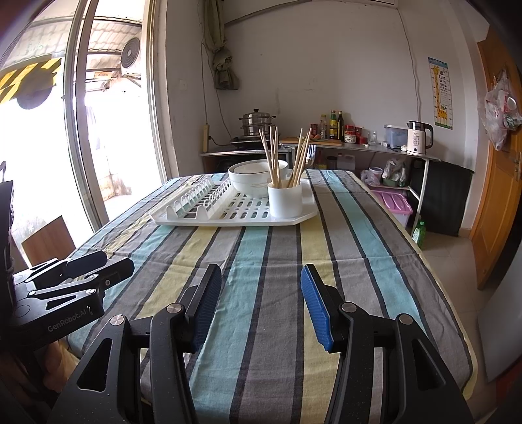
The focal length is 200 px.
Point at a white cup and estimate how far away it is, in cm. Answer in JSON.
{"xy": [285, 201], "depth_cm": 37.0}
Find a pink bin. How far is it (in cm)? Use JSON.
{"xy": [394, 201], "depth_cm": 131.0}
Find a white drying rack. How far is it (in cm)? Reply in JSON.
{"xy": [211, 204], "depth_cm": 44.4}
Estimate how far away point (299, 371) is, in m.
0.142
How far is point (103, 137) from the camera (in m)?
2.057
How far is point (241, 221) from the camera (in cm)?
38.7
